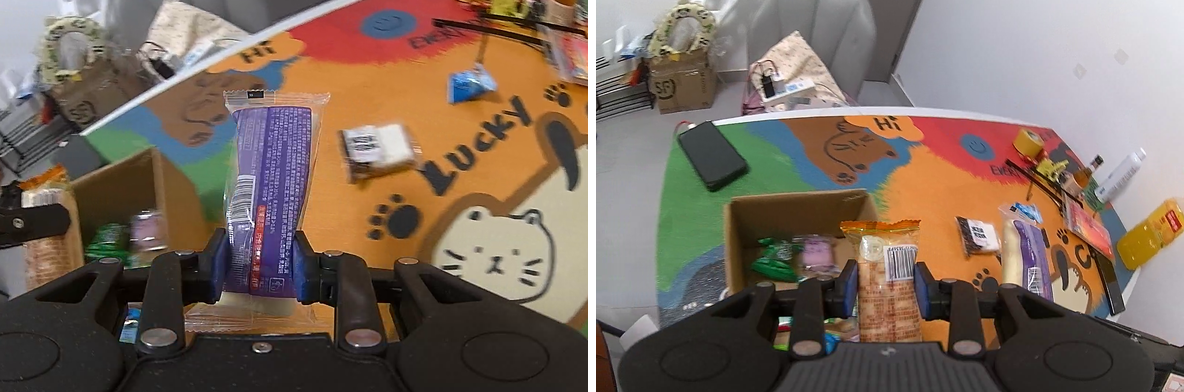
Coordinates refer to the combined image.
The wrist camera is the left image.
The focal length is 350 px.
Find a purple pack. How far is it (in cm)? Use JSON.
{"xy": [276, 182], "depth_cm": 14.9}
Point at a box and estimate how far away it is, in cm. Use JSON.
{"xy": [140, 182], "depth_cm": 35.4}
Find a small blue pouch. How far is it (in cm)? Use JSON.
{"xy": [469, 84], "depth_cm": 35.0}
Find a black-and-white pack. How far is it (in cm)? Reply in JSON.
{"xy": [378, 147], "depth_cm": 33.7}
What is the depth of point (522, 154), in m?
0.300
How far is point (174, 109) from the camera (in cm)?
54.4
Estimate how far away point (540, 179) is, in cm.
27.4
